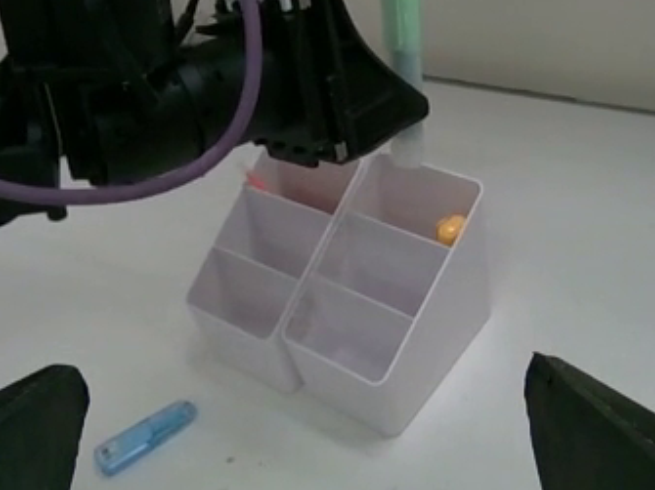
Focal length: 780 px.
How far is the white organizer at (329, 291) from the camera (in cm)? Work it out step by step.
Real span ~ 21.6 cm
Opposite edges: (231, 212), (474, 333)
Span in pixels = sqrt((474 - 231)**2 + (333 - 212)**2) = 271 px
Distance from the camera = focal length * real span / span in pixels = 780 * 21.6 / 271 = 62.2 cm
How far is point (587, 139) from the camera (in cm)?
74.1
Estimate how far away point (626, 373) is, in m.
0.564
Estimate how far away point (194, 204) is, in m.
0.804
